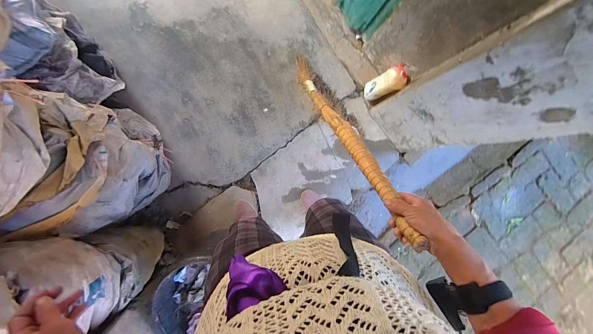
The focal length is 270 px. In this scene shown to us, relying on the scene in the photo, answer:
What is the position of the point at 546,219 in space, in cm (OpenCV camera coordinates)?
(133.1, 28.1, 144.3)

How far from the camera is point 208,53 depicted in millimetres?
1189

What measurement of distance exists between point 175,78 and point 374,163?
3.208 feet

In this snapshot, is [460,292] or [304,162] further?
[304,162]

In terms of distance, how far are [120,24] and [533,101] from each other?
1473mm

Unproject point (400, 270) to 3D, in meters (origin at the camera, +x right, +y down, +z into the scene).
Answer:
(0.160, 0.158, 0.415)

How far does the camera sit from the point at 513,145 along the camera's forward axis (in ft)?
4.596

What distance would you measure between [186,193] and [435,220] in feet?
3.441

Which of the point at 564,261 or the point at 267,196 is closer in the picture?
the point at 267,196

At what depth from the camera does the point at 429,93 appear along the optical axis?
875 mm

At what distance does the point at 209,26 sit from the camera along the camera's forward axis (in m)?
1.192

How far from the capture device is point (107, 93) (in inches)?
40.41

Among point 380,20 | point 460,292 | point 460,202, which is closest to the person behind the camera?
point 460,292

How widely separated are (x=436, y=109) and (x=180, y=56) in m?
1.050

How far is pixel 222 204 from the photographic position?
1209 millimetres

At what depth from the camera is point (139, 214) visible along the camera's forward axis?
1160 millimetres

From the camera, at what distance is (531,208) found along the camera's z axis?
1436 millimetres

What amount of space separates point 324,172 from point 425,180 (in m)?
0.582

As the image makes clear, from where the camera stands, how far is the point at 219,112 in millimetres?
1203

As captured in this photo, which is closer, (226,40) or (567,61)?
(567,61)

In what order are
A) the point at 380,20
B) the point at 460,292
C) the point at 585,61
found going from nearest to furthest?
the point at 460,292 < the point at 585,61 < the point at 380,20

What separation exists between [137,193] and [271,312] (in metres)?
0.937

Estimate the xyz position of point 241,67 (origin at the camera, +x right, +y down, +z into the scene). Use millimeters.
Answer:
(-248, -445, 1215)
